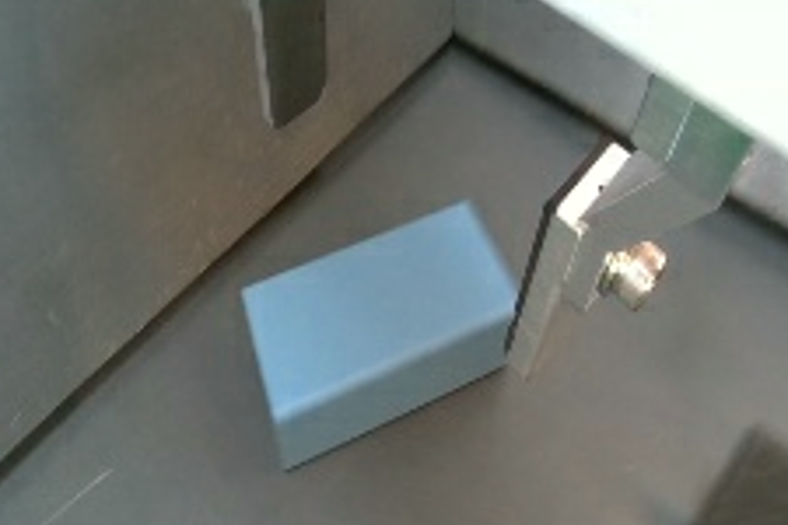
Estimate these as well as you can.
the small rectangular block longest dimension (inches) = 4
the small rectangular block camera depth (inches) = 8
